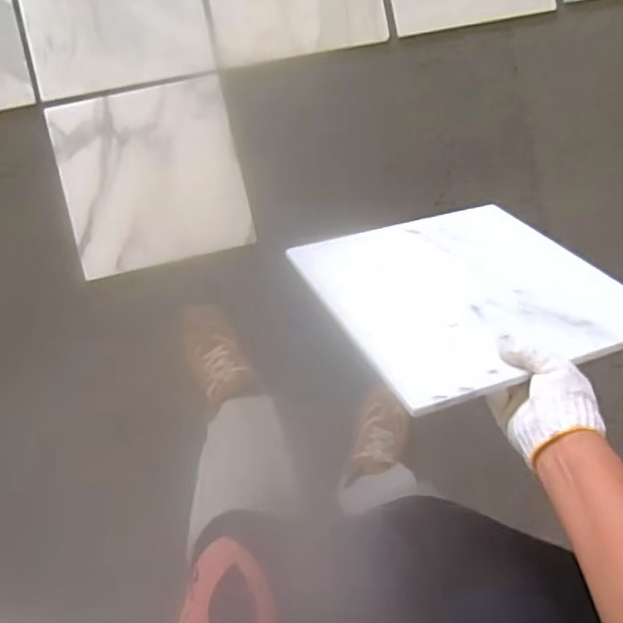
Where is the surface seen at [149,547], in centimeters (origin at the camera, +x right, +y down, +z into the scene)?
(-27.2, 38.9, 110.2)

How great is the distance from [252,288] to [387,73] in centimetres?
46.3

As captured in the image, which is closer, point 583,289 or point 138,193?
point 583,289

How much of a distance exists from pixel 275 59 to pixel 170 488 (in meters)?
0.75

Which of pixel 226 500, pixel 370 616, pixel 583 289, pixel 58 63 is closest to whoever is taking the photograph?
pixel 583 289

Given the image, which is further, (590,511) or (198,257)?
(198,257)

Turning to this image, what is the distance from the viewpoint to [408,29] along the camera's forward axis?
3.587 feet

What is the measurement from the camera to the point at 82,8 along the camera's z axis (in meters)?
0.99

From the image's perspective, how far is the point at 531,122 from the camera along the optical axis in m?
1.22

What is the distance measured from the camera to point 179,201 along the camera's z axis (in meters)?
1.07

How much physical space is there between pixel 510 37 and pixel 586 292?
26.96 inches

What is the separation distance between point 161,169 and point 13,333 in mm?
377

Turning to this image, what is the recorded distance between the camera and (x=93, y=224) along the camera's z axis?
1063mm

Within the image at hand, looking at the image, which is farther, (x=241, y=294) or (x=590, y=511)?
(x=241, y=294)

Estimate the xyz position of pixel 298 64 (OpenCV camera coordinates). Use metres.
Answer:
(-0.022, -0.426, 1.045)

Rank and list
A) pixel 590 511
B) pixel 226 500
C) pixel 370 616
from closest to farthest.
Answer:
pixel 590 511 < pixel 370 616 < pixel 226 500

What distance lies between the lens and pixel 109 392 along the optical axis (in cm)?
110.9

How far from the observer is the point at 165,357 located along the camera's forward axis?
1095 mm

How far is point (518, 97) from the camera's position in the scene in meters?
1.19

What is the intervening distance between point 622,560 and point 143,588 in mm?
860

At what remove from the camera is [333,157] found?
114.3cm

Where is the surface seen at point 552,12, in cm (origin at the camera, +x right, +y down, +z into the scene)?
(44.4, -55.6, 112.1)

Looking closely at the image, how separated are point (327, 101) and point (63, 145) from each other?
0.46 m
